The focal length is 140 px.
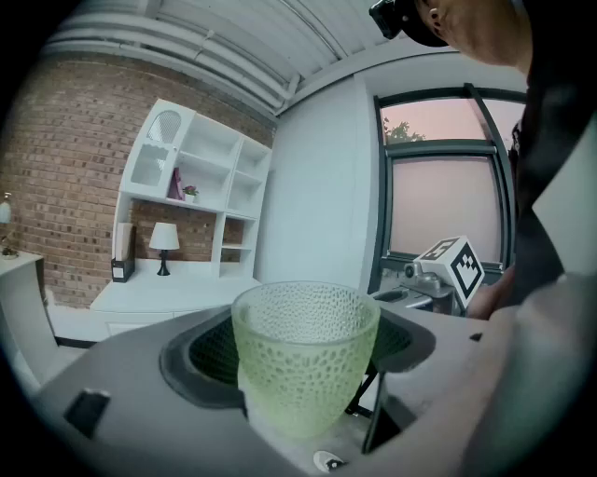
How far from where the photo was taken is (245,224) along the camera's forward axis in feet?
4.029

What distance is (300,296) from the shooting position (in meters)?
0.118

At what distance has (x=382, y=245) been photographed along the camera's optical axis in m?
0.900

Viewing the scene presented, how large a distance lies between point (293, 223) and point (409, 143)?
1.106 metres

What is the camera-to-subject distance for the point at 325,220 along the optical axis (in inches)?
36.58

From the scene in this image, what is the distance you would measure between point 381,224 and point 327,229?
38.5 centimetres

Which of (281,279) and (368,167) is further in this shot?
(281,279)

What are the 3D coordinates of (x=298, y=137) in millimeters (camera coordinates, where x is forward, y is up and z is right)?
(1195, 966, -13)

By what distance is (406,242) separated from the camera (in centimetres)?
83.6

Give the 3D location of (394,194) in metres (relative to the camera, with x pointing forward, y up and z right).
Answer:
(0.901, 0.315, 0.688)

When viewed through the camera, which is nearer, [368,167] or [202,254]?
[368,167]

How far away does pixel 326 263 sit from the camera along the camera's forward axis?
2.917 feet

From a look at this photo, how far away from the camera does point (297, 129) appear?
1.231m

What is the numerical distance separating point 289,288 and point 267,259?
1.198 meters

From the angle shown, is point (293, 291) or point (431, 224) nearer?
point (293, 291)

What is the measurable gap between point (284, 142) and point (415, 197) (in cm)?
134.0

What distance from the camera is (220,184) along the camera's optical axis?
1071mm

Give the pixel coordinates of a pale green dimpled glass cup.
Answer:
(305, 354)
